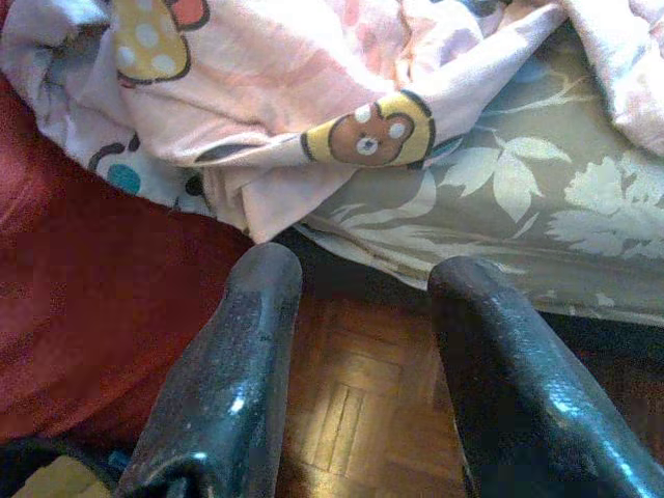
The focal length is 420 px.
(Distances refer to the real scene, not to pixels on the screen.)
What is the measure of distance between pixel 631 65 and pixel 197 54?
0.860 feet

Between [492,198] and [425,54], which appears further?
[492,198]

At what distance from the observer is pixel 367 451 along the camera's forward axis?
61.0cm

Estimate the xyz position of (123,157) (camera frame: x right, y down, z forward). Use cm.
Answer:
(-15.5, -7.0, 31.5)

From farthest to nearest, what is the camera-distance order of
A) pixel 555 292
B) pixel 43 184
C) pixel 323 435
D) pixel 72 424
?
pixel 323 435, pixel 72 424, pixel 555 292, pixel 43 184

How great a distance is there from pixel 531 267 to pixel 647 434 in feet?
1.274

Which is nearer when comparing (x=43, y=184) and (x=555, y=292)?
(x=43, y=184)

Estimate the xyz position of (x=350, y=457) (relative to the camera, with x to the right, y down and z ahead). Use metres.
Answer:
(0.030, 0.303, 0.612)

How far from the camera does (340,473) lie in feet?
1.989

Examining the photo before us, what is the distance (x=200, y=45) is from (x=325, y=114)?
0.091 m

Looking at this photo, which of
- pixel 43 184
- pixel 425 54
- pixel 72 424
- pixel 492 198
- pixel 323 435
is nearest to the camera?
pixel 425 54

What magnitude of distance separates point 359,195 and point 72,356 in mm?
324

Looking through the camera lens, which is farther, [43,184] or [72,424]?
[72,424]

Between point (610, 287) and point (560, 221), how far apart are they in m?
0.109

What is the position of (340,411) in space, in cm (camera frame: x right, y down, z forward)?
(1.6, 24.5, 63.8)

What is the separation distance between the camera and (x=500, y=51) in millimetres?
241

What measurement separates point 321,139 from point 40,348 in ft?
1.089

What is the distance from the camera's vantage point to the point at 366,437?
0.617 metres

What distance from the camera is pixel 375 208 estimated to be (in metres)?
0.347

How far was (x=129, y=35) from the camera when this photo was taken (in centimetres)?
27.5

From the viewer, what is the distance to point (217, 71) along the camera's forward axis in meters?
0.269

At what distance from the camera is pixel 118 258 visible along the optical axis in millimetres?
433

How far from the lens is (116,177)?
1.049 ft
